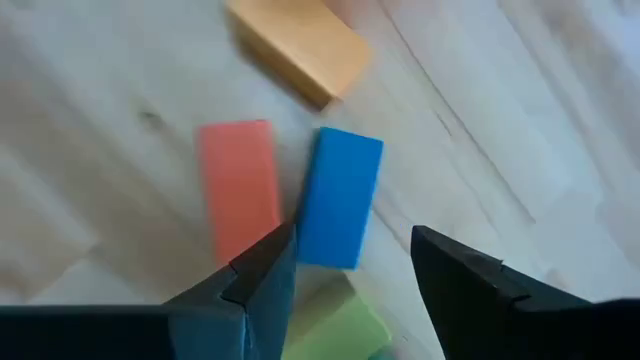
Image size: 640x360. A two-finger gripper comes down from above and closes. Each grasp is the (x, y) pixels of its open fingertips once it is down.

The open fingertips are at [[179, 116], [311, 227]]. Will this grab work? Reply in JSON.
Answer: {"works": false, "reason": "blocked"}

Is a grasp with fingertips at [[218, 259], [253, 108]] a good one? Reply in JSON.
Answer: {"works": true}

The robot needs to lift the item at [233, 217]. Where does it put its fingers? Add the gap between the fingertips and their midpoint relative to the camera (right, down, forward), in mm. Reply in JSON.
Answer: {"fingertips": [[218, 117], [260, 251]], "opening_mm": 70, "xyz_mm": [-42, 2, 162]}

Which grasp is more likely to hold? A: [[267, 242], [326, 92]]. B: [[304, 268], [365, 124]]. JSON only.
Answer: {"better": "B", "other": "slips"}

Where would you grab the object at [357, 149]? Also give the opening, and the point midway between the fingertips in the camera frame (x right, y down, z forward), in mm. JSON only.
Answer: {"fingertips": [[303, 269], [359, 121]], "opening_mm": 83, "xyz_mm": [4, 7, 169]}

